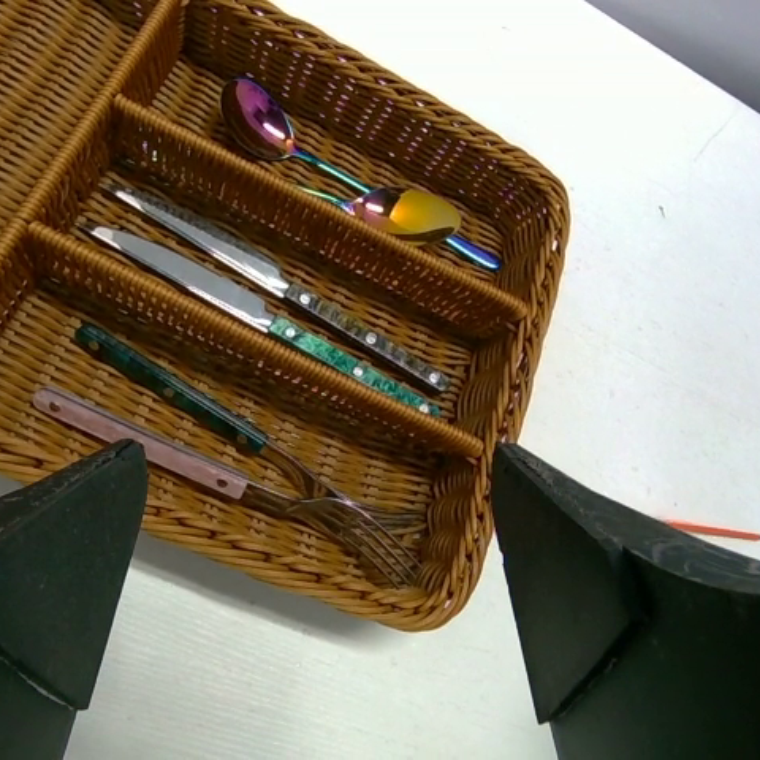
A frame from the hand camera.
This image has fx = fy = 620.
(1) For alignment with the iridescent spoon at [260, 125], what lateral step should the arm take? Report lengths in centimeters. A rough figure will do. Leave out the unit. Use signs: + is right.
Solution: -4
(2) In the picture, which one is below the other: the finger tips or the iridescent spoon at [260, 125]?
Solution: The finger tips
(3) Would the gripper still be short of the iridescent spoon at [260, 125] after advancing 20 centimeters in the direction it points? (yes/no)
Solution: Yes
